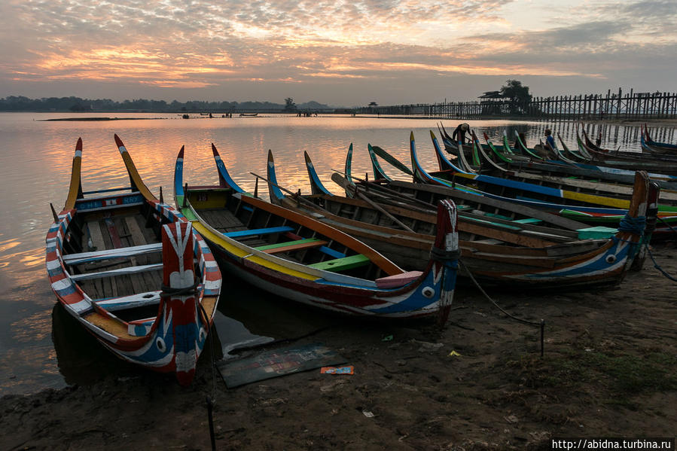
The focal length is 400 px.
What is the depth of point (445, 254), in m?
4.836
